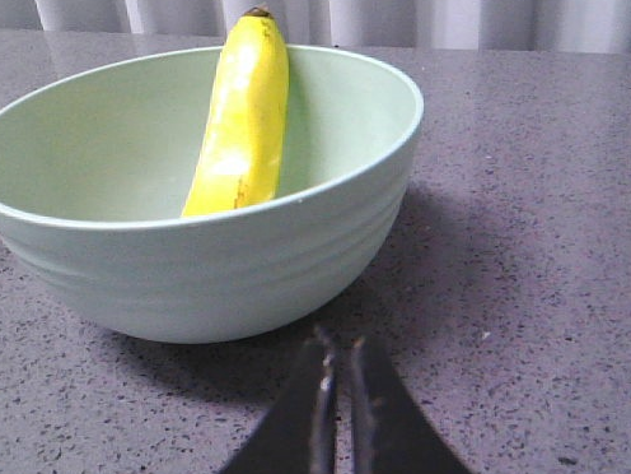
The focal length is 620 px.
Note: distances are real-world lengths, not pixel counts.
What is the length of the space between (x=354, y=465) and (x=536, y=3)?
2.088 ft

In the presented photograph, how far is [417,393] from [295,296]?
0.066 meters

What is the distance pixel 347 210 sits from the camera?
0.217 m

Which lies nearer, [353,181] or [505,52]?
[353,181]

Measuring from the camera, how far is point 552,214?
357 millimetres

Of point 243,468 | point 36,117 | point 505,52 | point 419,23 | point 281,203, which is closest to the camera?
point 243,468

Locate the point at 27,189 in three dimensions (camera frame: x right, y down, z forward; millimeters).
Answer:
(-133, -22, 294)

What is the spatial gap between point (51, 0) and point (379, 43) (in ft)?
1.422

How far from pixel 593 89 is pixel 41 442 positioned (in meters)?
0.476

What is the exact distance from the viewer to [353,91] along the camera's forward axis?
33.2 centimetres

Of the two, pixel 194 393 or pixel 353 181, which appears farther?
pixel 194 393

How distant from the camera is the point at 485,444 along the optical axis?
0.754 ft

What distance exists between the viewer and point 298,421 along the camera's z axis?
0.084m

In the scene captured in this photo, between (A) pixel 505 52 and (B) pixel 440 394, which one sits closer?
(B) pixel 440 394

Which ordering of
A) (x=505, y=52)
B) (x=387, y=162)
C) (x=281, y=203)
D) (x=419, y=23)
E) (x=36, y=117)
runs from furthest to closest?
(x=419, y=23), (x=505, y=52), (x=36, y=117), (x=387, y=162), (x=281, y=203)

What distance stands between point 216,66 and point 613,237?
24.0cm

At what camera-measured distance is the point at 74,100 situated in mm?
332

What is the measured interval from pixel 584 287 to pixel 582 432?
0.295 ft

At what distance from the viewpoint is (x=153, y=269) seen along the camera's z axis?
208mm

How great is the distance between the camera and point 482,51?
627mm

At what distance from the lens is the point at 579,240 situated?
0.333 meters

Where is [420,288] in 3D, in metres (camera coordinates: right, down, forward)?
(0.052, 0.026, 0.309)

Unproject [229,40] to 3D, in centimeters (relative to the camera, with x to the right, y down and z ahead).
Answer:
(-4.6, -10.6, 33.4)
